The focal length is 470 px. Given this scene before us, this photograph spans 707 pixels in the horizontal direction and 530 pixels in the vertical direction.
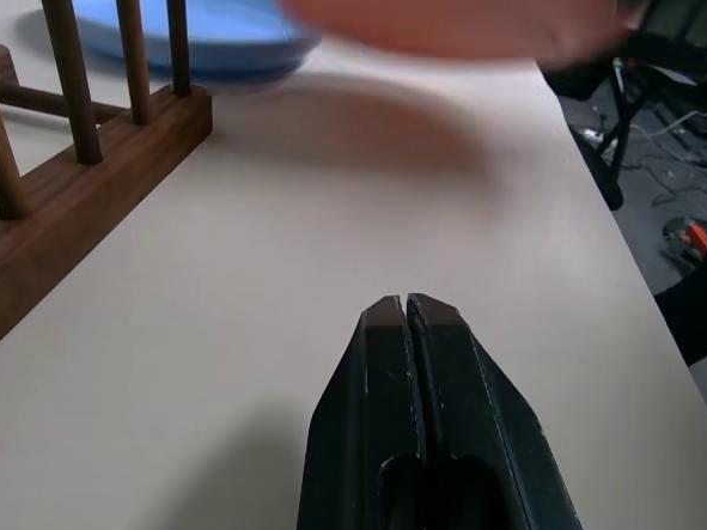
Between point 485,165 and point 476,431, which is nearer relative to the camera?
point 476,431

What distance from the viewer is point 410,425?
0.199ft

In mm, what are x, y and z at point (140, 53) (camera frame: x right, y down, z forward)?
(-87, -86, 191)

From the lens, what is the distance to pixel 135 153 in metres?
0.190

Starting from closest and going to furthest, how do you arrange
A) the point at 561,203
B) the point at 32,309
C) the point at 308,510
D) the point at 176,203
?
1. the point at 308,510
2. the point at 32,309
3. the point at 176,203
4. the point at 561,203

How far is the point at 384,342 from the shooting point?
7.4cm

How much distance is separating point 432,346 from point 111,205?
155 mm

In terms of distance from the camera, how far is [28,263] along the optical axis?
0.473 feet

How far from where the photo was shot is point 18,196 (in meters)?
0.145

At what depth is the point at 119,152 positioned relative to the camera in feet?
0.618

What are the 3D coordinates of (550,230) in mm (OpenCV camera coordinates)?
(99, -18, 234)

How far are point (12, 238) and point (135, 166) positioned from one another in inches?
2.36

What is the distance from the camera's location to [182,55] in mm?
224

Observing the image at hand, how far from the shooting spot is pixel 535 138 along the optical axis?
32.8cm

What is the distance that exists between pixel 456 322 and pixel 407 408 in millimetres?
21

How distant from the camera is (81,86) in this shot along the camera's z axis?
0.529 feet

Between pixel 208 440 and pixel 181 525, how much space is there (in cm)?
2.2

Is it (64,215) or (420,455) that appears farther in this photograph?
(64,215)

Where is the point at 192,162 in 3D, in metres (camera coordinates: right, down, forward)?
(-0.080, -0.051, 0.233)

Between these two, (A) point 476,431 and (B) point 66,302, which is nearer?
(A) point 476,431

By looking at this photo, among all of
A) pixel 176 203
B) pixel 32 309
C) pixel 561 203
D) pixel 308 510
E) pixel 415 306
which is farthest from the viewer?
pixel 561 203

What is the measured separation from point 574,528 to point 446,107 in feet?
1.088

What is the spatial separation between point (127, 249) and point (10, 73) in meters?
0.147
